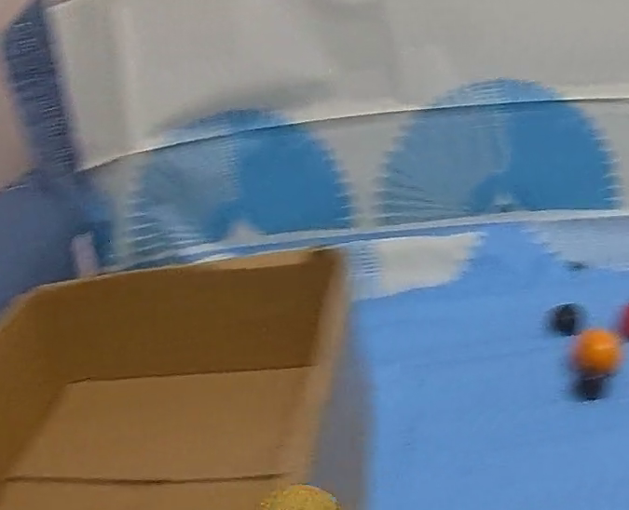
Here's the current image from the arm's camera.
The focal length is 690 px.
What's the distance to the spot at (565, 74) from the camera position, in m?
0.707
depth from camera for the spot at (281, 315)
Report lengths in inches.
21.3
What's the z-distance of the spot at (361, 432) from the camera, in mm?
465
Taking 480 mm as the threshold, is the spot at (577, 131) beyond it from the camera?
Yes
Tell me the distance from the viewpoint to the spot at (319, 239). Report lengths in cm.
79.3
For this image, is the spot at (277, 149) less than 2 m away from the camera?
Yes
